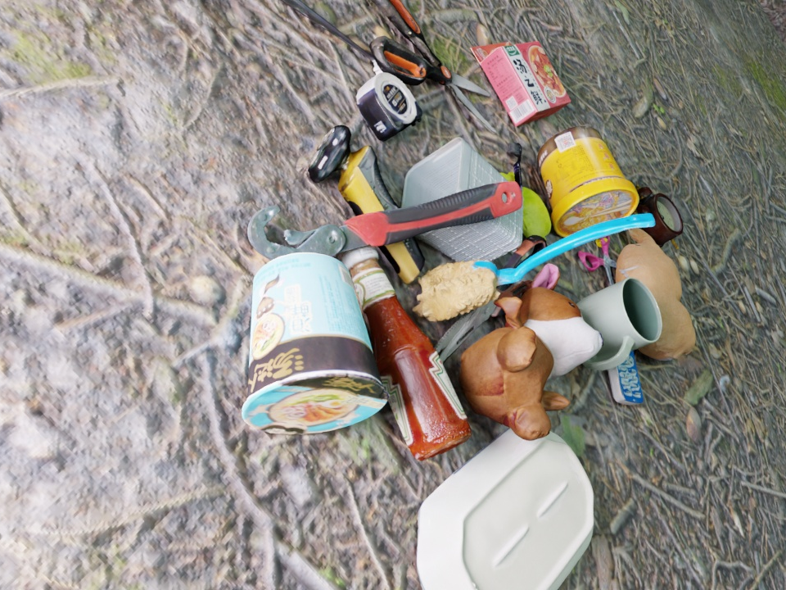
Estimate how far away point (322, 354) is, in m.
0.543
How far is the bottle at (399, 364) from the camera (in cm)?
69.3
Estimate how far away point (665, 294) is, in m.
1.036
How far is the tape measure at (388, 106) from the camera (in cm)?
83.1
